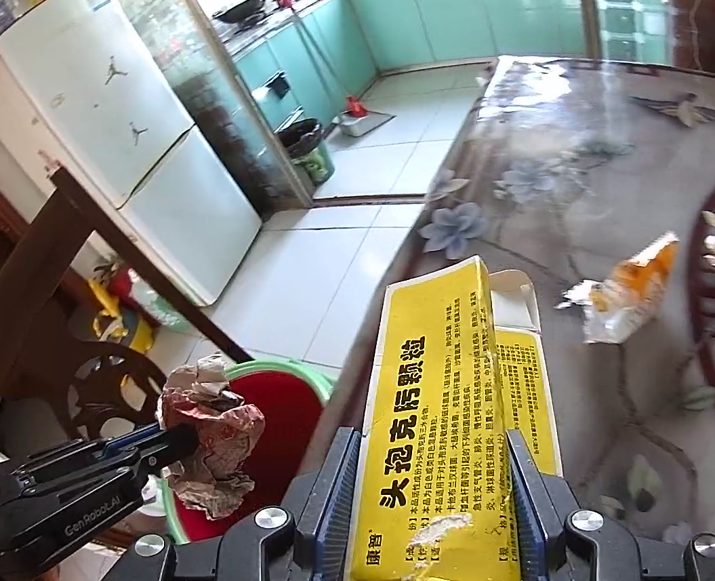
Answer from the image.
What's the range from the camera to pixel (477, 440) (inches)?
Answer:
3.7
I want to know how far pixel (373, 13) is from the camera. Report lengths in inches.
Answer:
89.7
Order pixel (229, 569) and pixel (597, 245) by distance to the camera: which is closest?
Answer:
pixel (229, 569)
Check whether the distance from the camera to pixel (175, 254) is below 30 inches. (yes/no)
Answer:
No.
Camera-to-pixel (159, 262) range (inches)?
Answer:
61.6
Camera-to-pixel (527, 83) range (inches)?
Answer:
18.8
